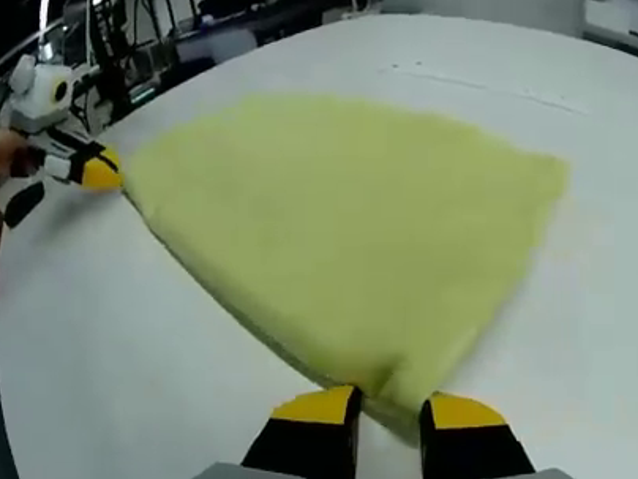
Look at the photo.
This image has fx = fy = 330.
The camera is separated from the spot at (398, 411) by 10.9 centimetres.
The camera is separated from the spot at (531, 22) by 163.8 centimetres.
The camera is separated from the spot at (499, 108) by 27.7 centimetres.
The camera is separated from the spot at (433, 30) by 61.1 centimetres.
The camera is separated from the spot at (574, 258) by 14.0 centimetres.
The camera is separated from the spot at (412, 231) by 16.8 centimetres.
